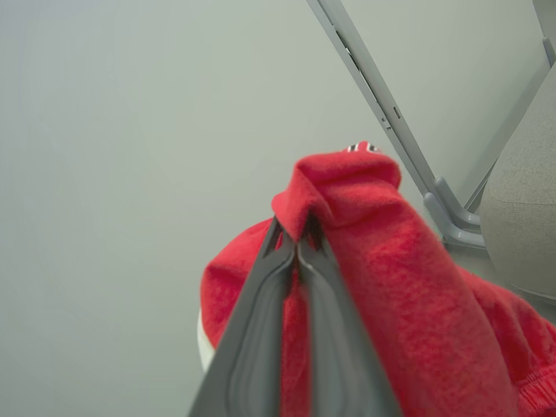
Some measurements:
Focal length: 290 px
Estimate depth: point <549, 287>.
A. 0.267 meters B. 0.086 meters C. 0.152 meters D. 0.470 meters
D
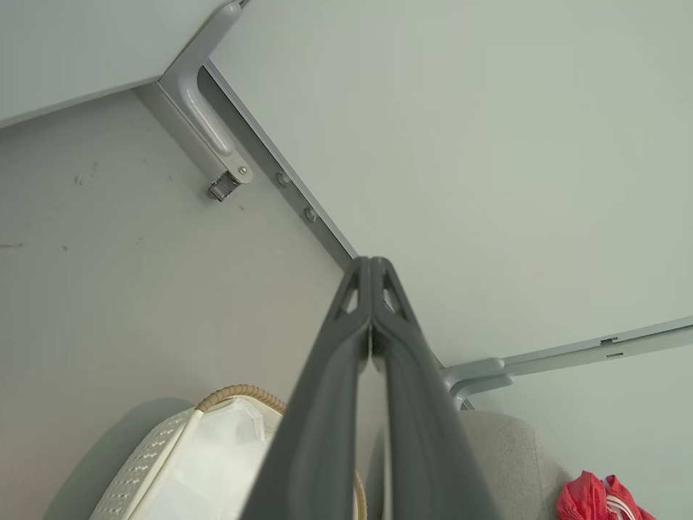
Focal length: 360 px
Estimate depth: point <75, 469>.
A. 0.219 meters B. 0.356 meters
B
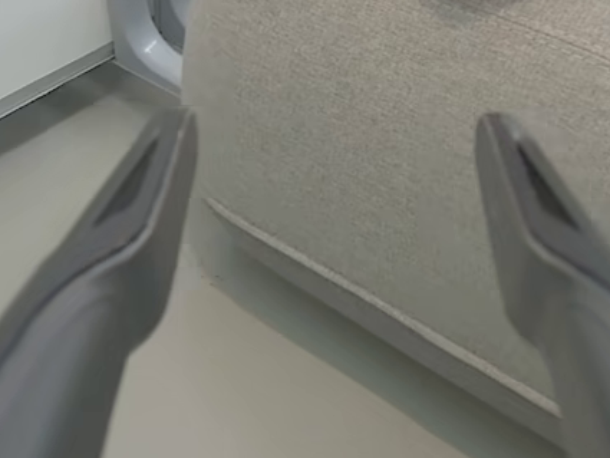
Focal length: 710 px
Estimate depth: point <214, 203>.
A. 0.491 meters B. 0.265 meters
A
